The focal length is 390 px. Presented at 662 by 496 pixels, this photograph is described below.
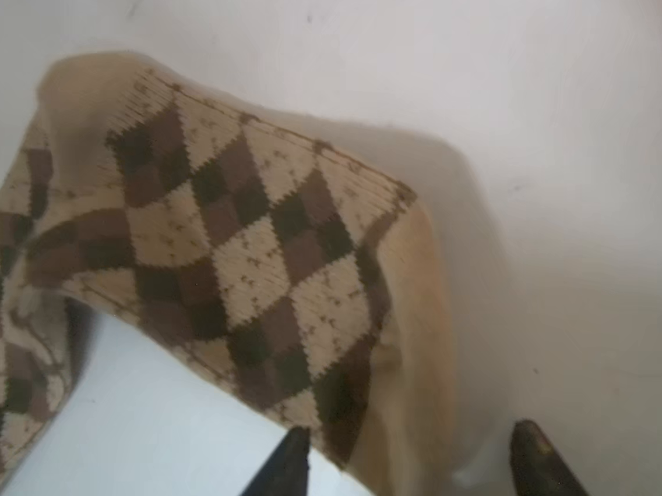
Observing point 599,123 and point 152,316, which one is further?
point 152,316

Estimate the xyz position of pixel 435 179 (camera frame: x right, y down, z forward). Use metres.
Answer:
(0.028, -0.017, 0.099)

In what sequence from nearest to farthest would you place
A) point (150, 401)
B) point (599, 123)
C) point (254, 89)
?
point (599, 123) → point (254, 89) → point (150, 401)

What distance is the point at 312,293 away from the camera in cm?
11.4

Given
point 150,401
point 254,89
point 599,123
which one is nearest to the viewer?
point 599,123

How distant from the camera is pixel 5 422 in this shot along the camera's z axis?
0.174 metres

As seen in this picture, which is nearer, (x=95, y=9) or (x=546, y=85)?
(x=546, y=85)

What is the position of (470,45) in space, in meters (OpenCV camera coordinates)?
(0.036, -0.048, 0.093)

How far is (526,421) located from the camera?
0.090m

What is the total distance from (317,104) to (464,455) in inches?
3.86

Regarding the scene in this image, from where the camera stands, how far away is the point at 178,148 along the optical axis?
0.134 m

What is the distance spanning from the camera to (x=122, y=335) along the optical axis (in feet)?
0.488

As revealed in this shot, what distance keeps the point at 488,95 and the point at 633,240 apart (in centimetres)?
4.7

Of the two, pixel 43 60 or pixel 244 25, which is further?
pixel 43 60

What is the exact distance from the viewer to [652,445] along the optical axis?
8.1 centimetres

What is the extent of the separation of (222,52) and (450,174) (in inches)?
3.17

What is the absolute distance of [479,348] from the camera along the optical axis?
97 millimetres

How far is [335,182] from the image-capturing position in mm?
110

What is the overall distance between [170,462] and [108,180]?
0.090m

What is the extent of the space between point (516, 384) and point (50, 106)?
0.174 metres

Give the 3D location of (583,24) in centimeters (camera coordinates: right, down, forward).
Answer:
(5.9, -4.9, 8.0)

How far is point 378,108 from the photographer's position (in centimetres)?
10.5

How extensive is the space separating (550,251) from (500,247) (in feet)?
0.038
